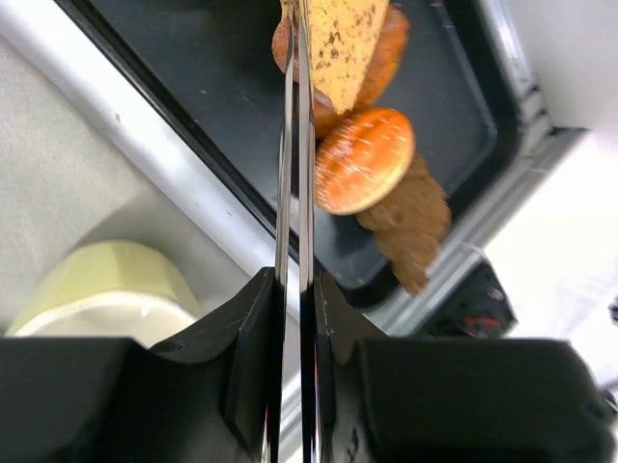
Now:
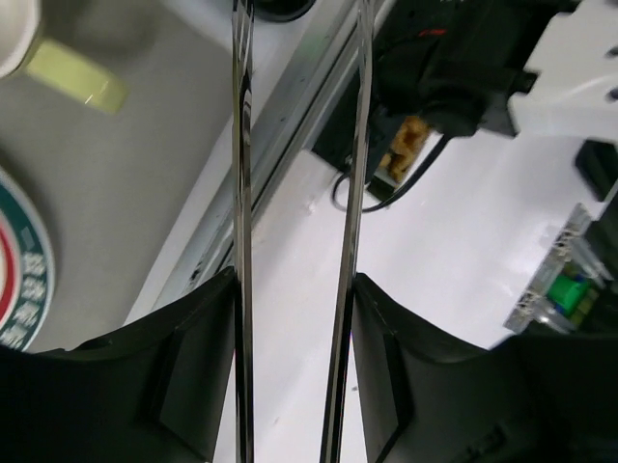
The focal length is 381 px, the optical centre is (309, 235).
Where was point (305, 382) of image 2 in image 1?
out of view
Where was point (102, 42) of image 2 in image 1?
hidden
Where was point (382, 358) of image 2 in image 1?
on the gripper
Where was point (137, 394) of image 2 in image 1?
on the gripper
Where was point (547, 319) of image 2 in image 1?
out of view
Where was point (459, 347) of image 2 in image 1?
on the gripper
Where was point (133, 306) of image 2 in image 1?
out of view
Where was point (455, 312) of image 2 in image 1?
out of view
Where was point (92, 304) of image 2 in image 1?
out of view
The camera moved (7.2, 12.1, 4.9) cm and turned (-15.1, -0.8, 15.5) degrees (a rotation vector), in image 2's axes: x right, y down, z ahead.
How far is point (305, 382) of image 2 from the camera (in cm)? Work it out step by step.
Match in image 1: out of view, so can't triangulate
Depth by eye: about 43.8 cm
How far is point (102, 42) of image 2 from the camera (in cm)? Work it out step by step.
Match in image 1: hidden, so can't triangulate
Depth by eye: about 22.9 cm
